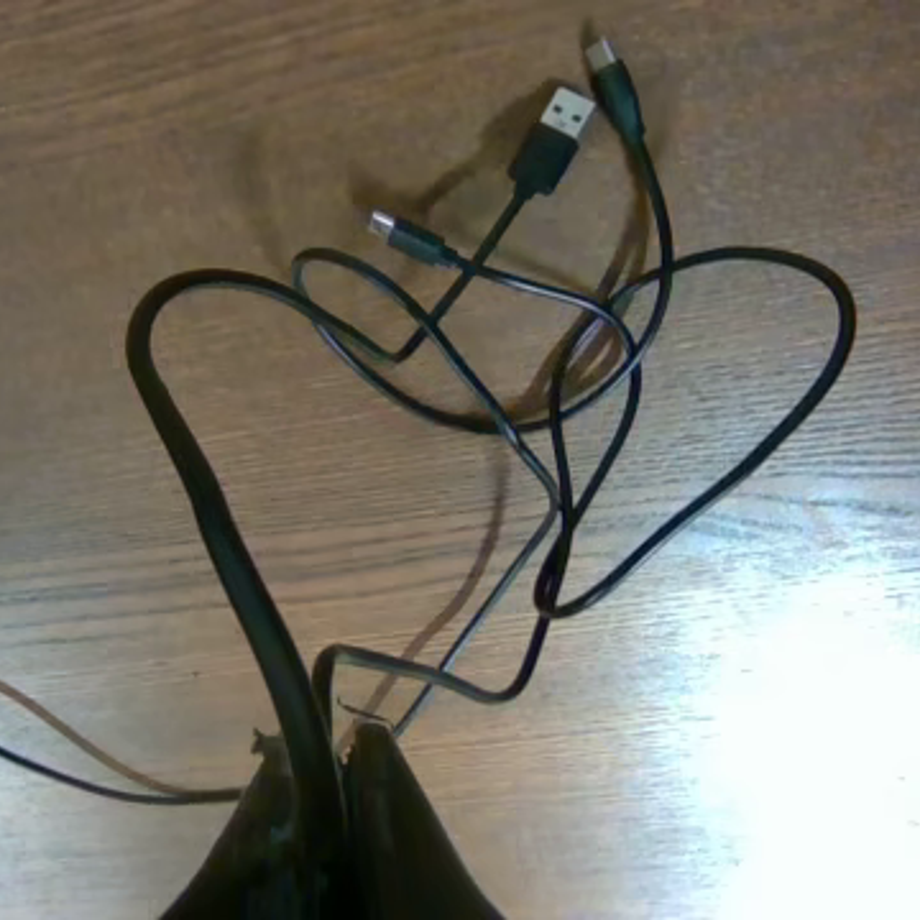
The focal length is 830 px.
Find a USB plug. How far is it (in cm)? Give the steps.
Location: (548, 149)
Edge pixels: (525, 192), (578, 94)
Apparent size = √((578 − 525)² + (192 − 94)²) = 111 px
Physical size ≈ 3.1 cm
Depth = focal length × physical size ÷ apparent size = 830 × 3.1 ÷ 111 = 23.2 cm
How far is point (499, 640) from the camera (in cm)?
30.8
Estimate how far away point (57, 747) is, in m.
0.345
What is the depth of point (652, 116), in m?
0.241
